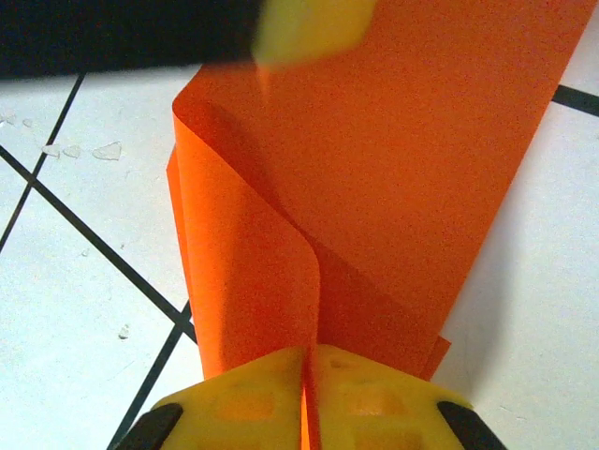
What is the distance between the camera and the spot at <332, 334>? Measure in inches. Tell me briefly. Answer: Looking through the camera, the spot at <332, 334> is about 3.7 in away.
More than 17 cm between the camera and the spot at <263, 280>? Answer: Nope.
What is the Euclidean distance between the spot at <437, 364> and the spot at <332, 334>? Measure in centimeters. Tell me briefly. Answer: Straight-line distance, the spot at <437, 364> to the spot at <332, 334>: 2.5 cm.
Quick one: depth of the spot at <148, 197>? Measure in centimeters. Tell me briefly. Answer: The distance between the lens and the spot at <148, 197> is 12.6 cm.
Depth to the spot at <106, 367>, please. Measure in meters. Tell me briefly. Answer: From the viewpoint of this photo, the spot at <106, 367> is 0.125 m away.
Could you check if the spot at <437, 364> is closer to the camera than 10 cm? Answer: Yep.
